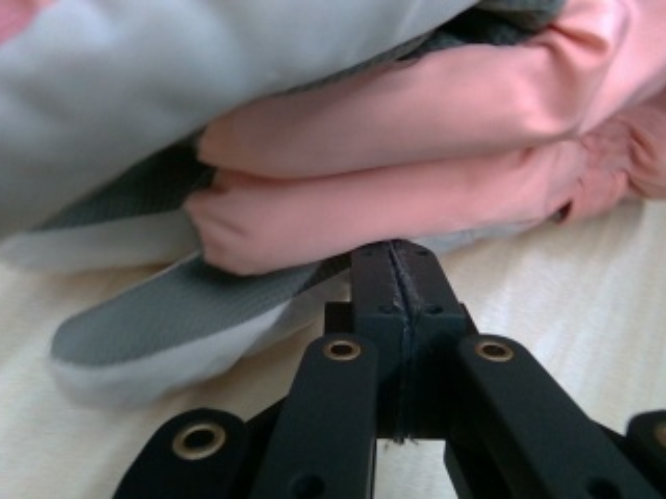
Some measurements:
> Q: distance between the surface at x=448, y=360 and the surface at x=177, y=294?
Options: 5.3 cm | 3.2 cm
5.3 cm
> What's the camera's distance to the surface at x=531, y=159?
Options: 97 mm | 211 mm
97 mm
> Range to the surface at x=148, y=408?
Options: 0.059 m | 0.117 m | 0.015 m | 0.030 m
0.117 m
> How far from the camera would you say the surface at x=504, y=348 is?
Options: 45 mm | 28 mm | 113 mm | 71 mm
71 mm
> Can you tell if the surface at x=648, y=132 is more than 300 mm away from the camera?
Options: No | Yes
No
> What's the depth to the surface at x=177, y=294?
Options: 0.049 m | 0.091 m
0.091 m
